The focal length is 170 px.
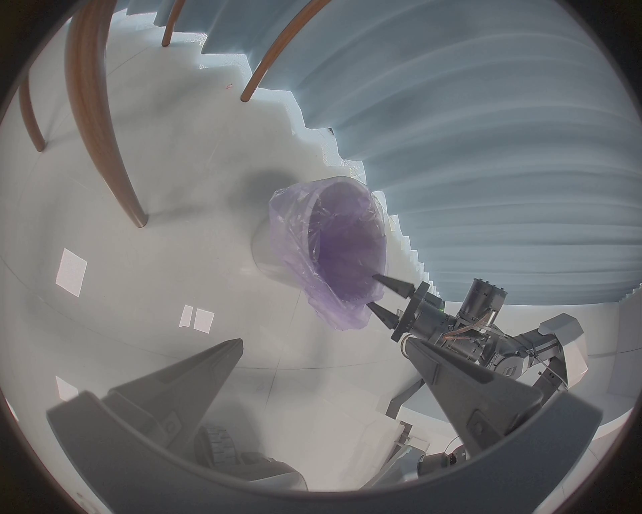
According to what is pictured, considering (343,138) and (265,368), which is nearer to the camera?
(265,368)

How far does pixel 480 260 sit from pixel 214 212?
1.372 meters

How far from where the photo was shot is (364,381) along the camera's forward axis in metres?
0.754

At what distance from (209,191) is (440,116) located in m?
0.609

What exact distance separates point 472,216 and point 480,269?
598 millimetres

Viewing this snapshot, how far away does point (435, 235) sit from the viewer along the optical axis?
2.830ft

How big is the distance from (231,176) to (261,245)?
0.611 ft

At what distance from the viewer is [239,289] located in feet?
1.258

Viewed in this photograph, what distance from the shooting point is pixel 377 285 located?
1.084 ft

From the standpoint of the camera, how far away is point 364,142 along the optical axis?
19.52 inches

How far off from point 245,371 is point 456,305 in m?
2.309

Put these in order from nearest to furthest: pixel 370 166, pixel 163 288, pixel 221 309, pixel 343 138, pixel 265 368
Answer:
pixel 163 288, pixel 221 309, pixel 265 368, pixel 343 138, pixel 370 166

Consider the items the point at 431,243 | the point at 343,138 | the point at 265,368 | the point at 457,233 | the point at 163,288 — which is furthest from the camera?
the point at 431,243

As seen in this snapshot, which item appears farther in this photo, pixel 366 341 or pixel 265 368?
pixel 366 341

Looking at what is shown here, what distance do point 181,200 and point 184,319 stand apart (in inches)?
9.71

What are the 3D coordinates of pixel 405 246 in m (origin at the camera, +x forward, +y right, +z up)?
(1.056, 0.541, 0.074)

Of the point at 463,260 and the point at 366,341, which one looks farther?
the point at 463,260

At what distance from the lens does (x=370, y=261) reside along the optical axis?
37.0 cm

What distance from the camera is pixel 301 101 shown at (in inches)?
17.03

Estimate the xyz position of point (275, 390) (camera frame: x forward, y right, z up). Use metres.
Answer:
(0.433, -0.136, -0.396)

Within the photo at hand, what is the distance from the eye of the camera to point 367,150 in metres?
0.516

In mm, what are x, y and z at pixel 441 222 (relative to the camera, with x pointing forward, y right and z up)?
(759, 606, 182)

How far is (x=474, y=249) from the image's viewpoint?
805mm
